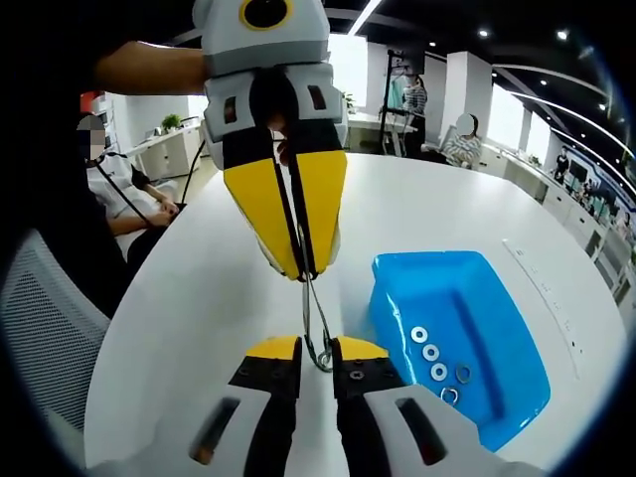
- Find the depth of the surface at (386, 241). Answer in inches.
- 10.3 in
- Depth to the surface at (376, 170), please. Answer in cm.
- 49.1 cm
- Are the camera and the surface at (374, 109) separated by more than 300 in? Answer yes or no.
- no
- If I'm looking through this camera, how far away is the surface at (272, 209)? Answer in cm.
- 7.4 cm
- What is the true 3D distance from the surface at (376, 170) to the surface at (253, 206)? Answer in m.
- 0.481 m
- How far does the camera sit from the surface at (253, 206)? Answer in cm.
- 7.3 cm
